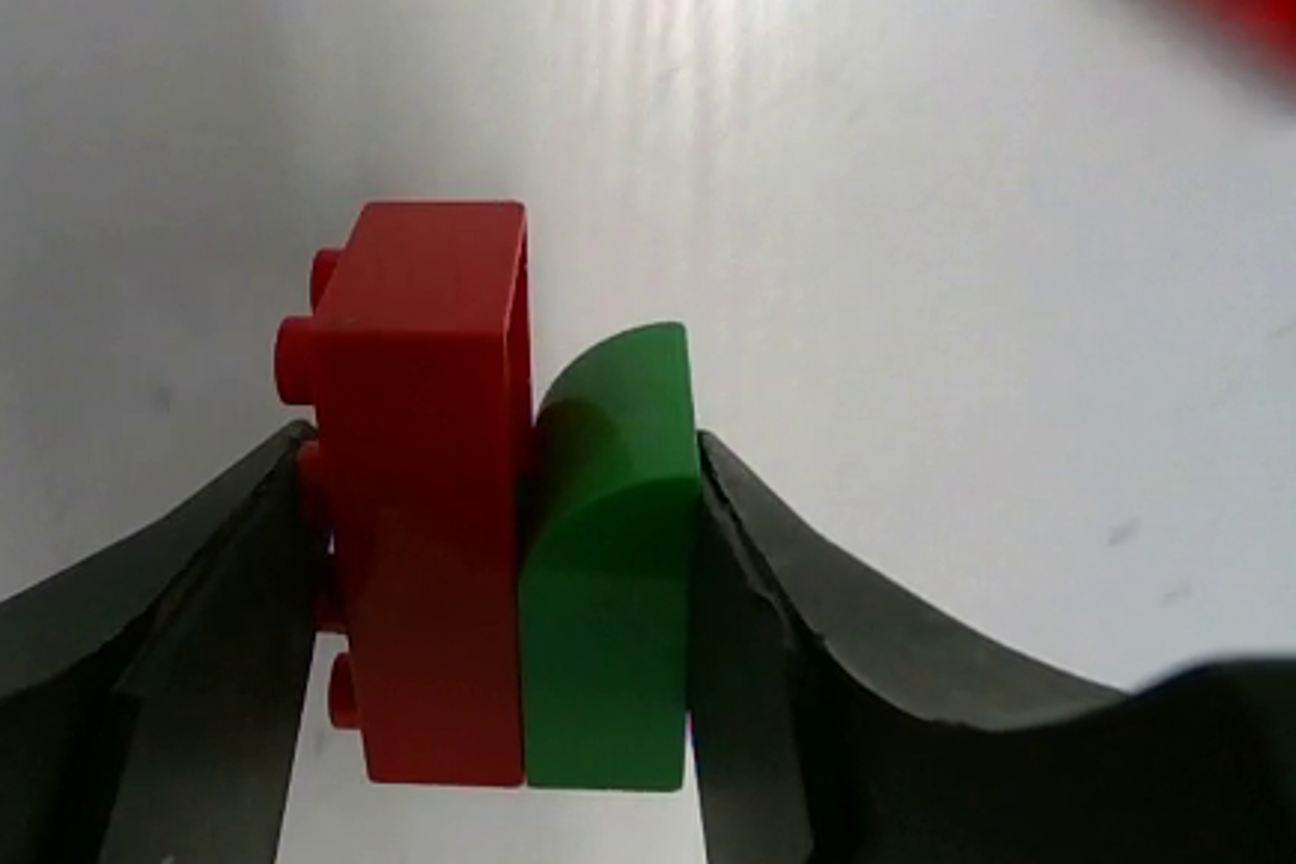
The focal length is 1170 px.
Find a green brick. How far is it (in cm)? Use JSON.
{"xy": [609, 558], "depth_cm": 12.2}
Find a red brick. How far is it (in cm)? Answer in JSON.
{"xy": [427, 490], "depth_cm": 11.9}
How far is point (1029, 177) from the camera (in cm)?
22.1
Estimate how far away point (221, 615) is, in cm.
9.7
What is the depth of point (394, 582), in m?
0.125
